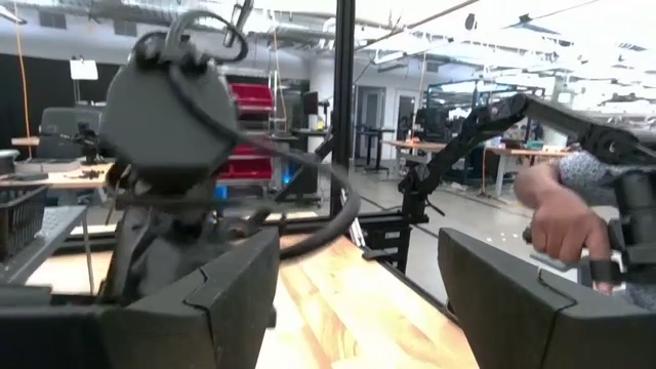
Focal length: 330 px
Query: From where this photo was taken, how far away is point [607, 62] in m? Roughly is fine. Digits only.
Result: 4.7
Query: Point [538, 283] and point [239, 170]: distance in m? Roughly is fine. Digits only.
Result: 3.7
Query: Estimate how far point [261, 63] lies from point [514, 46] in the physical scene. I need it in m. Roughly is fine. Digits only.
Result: 3.7
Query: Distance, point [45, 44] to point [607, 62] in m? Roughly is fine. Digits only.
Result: 7.2
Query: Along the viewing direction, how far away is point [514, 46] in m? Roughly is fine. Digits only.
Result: 4.8
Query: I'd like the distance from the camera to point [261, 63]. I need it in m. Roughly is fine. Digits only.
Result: 4.6
